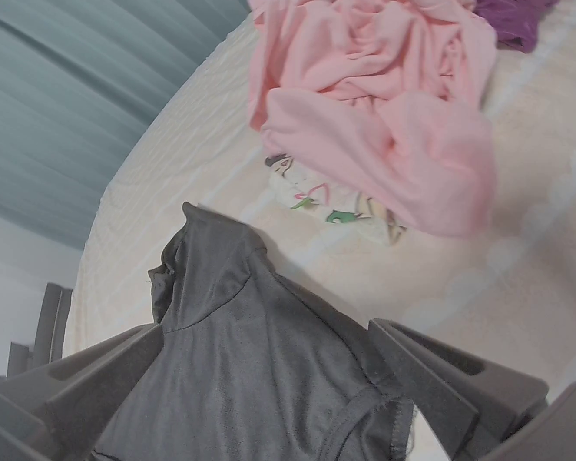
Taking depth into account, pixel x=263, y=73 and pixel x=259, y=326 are 193 millimeters apart.
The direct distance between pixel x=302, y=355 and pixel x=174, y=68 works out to 1438 millimeters.
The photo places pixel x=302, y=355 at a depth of 131 millimeters.
